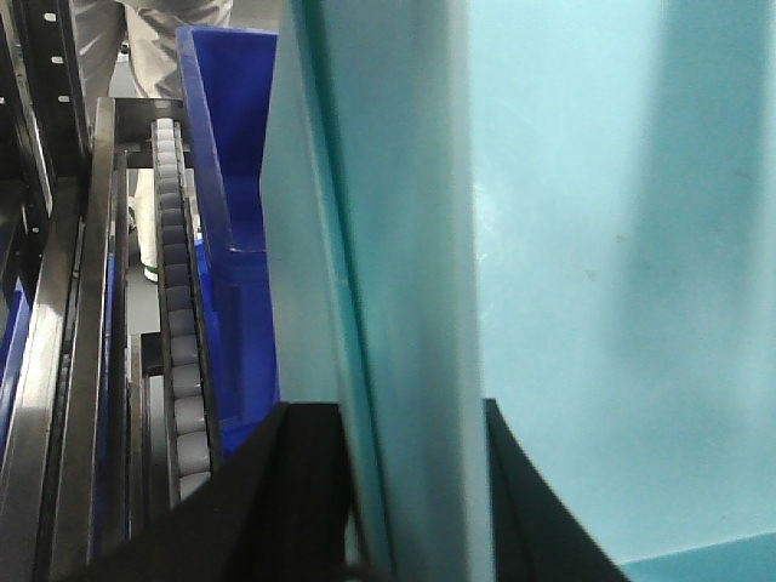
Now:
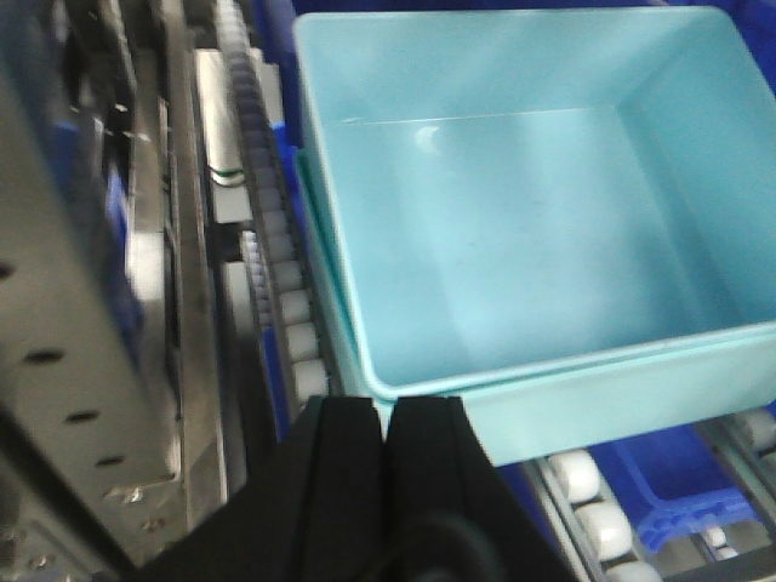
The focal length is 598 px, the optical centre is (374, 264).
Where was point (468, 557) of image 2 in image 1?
on the gripper
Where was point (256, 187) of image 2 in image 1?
[171, 375]
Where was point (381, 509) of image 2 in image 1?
on the gripper
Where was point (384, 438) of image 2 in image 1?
on the gripper
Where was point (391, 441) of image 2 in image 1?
on the gripper
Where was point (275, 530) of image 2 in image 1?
on the gripper
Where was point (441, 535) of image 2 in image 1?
on the gripper
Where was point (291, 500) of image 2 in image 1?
on the gripper
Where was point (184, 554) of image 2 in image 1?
on the gripper
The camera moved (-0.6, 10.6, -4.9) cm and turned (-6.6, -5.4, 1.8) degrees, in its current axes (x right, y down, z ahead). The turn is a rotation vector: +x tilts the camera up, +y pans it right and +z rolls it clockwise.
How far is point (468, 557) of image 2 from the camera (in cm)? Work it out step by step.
In image 1: it moves with the camera, so can't triangulate
Depth ≈ 7.0 cm
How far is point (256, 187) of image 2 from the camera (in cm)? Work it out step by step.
In image 1: (171, 375)
Lens distortion: small
With the camera's turn undone = (171, 375) rotated by (6.6, 5.4, -1.8) degrees = (237, 308)
Parallax in y = 308 − 187 = 121 px
Pixels from centre = 308 − 264 = 44 px
Depth = (focal length × move down − pixels from centre × move ahead) ÷ parallax = (598 × 10.6 − 44 × (-4.9)) ÷ 121 = (6338.8 − (-215.6)) ÷ 121 = 6554.4 ÷ 121 = 54.2 cm
